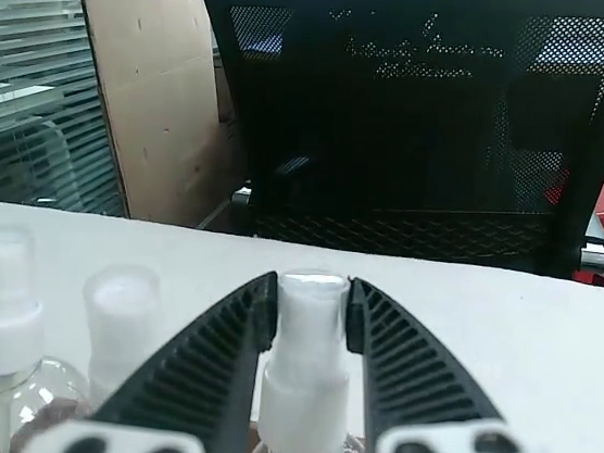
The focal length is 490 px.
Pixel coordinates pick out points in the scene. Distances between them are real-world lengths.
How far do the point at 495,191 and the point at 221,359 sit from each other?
55.0 centimetres

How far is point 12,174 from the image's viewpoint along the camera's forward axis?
924 millimetres

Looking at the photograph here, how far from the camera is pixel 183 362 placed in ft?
0.33

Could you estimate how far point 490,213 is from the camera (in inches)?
23.75

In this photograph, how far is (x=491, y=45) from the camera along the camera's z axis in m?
0.47

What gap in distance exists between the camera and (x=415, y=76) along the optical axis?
522 millimetres

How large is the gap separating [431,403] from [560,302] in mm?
300

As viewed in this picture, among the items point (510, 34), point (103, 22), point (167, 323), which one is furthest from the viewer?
point (103, 22)

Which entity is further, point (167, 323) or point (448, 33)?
point (448, 33)

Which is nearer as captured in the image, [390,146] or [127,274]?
[127,274]

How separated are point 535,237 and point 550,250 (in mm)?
29

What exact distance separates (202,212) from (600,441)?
1269 mm

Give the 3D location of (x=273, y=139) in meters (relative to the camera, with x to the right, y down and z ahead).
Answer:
(-0.036, -0.110, 0.620)

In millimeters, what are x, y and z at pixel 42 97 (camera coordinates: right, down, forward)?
(-480, -240, 938)

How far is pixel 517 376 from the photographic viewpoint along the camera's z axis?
0.927 ft

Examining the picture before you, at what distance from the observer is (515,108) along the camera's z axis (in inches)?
20.40

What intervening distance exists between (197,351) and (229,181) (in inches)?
58.53

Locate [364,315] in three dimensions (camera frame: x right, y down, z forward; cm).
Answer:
(1.6, 2.2, 12.3)

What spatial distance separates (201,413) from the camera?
0.09 m

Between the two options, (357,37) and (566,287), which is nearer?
(566,287)

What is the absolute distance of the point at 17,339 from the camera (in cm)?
15.1

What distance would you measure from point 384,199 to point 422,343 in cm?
53.2

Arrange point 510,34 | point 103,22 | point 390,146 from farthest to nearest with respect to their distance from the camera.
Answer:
point 103,22, point 390,146, point 510,34
